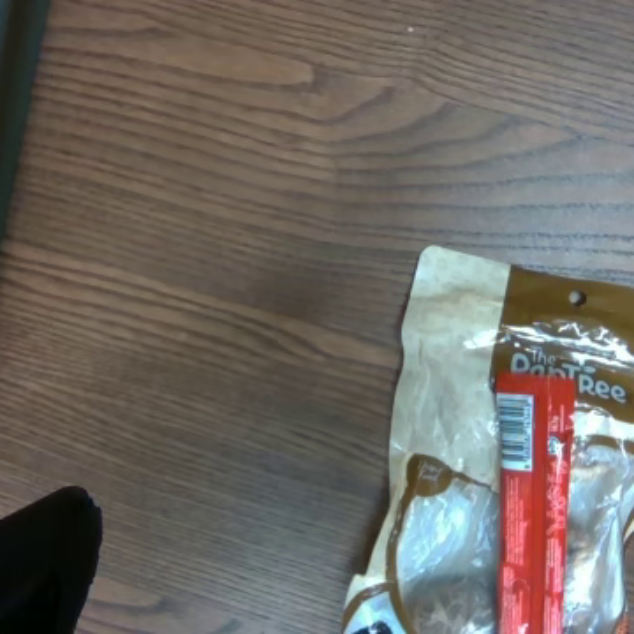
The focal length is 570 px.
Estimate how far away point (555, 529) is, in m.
0.25
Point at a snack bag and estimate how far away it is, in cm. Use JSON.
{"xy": [502, 319], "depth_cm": 26.5}
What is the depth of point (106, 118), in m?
0.29
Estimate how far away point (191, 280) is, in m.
0.29
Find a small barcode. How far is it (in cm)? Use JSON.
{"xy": [515, 404], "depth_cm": 24.9}
